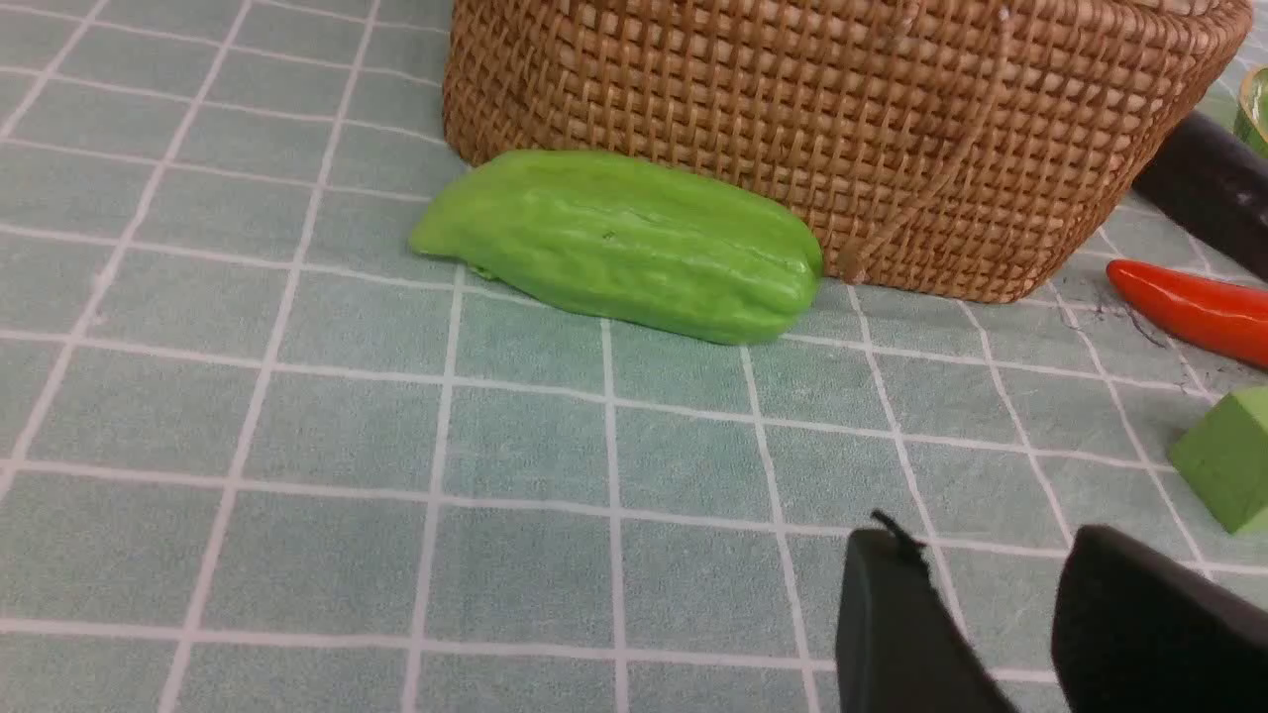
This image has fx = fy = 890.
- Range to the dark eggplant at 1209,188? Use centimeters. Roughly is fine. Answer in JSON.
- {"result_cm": 42}
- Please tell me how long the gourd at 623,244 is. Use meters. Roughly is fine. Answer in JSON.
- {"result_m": 0.12}
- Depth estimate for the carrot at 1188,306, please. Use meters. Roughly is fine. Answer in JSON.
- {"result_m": 0.36}
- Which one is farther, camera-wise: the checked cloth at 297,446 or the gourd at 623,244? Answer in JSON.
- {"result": "gourd"}
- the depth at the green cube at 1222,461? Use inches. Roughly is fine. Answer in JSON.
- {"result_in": 12}
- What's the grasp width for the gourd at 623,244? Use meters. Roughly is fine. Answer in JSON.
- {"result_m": 0.05}
